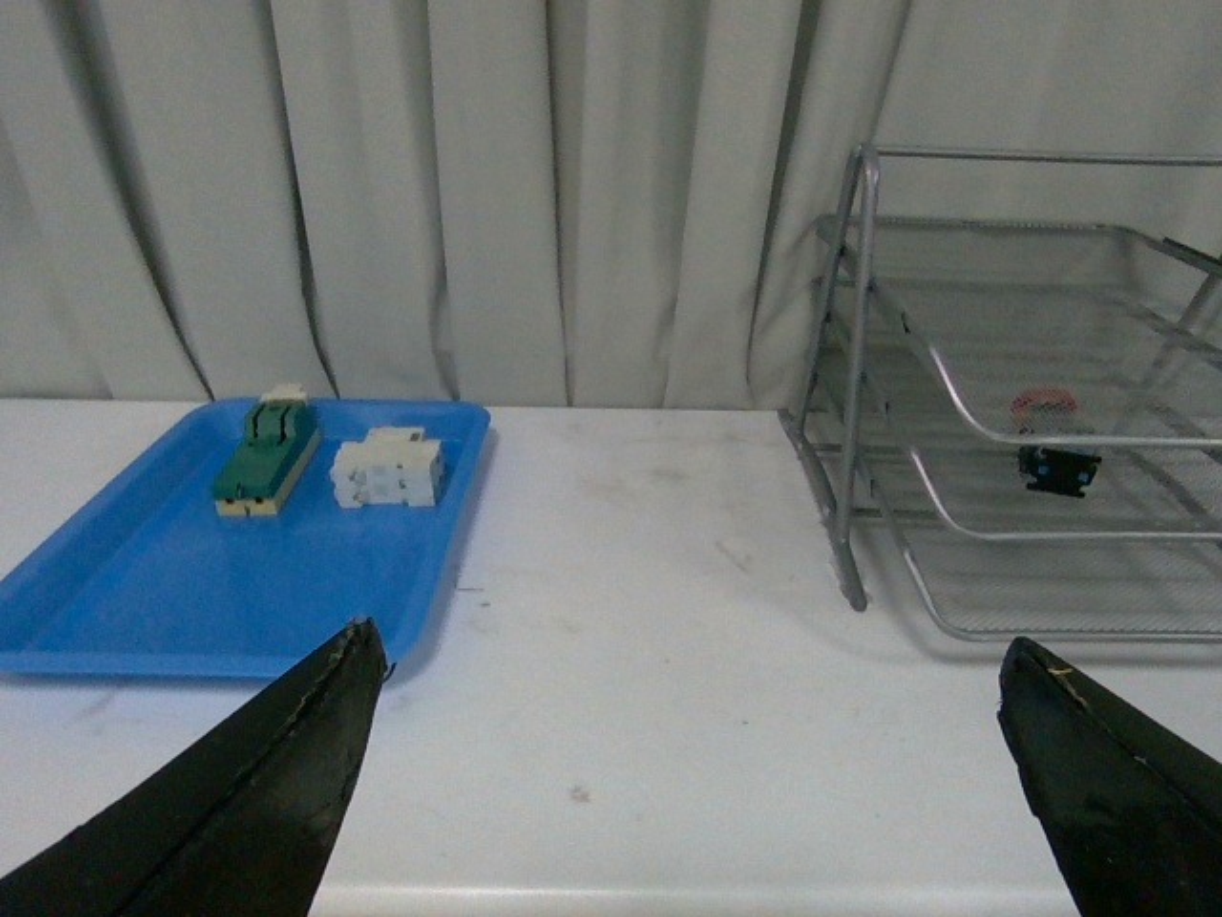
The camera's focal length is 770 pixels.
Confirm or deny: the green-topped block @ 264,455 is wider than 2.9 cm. Yes
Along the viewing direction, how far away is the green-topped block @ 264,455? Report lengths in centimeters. 59.1 cm
